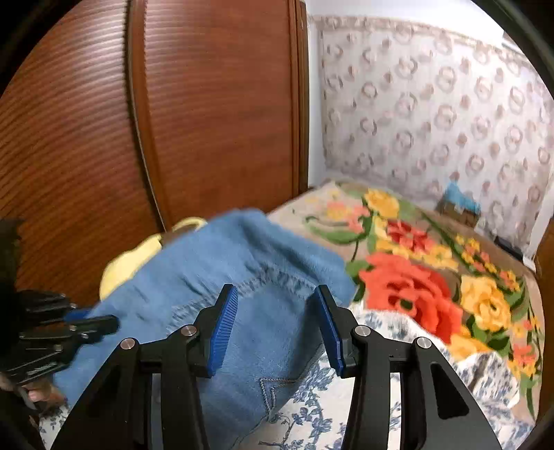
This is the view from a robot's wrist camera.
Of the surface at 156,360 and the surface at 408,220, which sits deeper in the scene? surface at 408,220
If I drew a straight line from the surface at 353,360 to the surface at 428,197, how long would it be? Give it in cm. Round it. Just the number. 183
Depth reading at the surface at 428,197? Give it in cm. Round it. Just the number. 141
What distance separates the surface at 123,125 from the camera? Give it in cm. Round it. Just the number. 45
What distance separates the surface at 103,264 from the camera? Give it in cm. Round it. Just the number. 55
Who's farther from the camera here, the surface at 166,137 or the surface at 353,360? surface at 166,137
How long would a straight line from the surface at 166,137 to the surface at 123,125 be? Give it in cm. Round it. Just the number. 15
